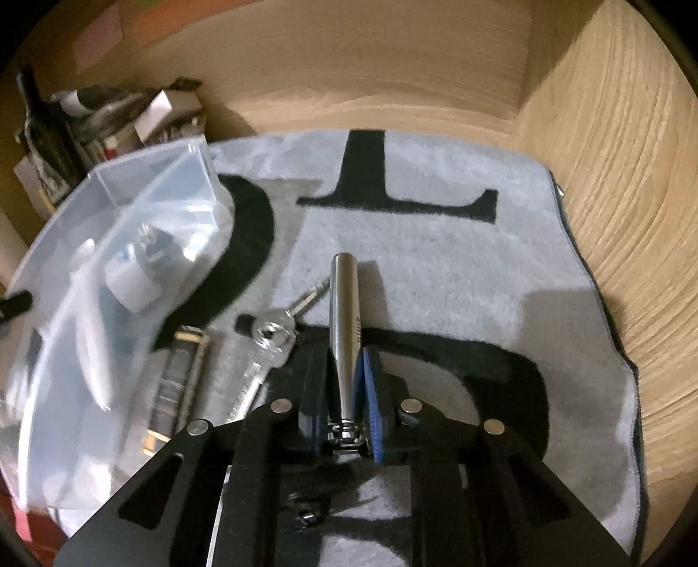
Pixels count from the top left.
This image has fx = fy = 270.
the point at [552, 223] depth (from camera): 179 millimetres
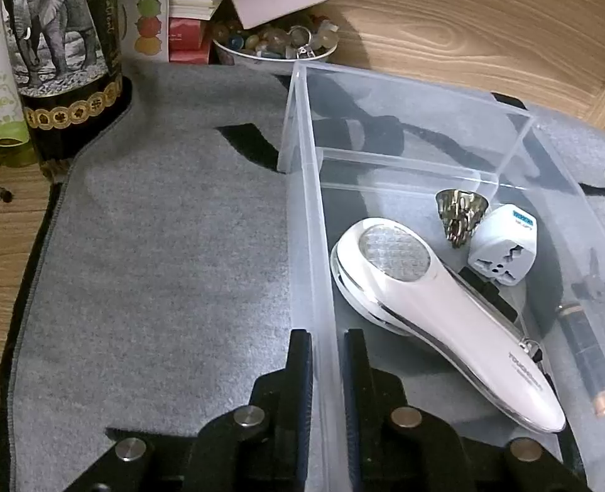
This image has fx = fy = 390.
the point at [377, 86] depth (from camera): 199 millimetres
